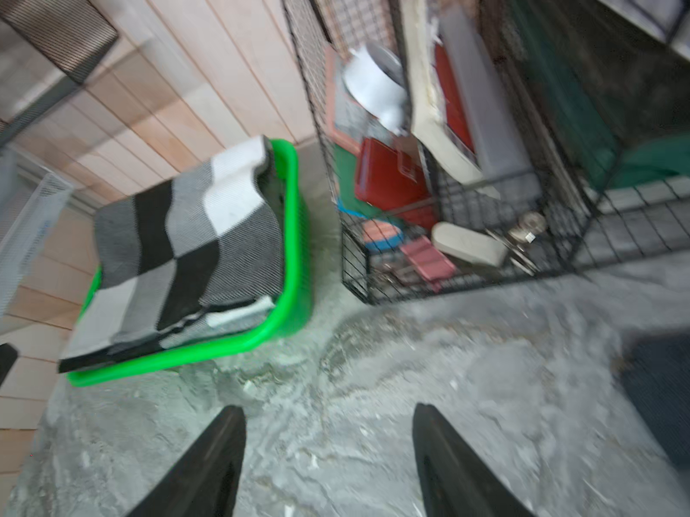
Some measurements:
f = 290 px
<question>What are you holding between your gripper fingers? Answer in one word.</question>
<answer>Nothing</answer>
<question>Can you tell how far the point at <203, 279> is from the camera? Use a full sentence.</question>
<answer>The image puts the point at <203, 279> at a depth of 33.6 cm.</answer>
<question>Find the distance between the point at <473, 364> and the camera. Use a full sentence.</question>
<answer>In camera coordinates, the point at <473, 364> has a depth of 28.1 cm.</answer>
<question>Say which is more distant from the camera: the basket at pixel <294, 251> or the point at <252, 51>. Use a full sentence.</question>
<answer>Comparing how far the basket at pixel <294, 251> and the point at <252, 51> are from the camera, the farther is the point at <252, 51>.</answer>
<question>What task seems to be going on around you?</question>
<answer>Tidying or storing household items</answer>
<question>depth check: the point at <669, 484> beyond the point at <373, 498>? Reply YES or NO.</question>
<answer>NO</answer>
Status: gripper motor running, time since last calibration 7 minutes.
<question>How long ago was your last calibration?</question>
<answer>7 minutes</answer>
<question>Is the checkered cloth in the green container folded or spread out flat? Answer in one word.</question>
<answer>Folded</answer>
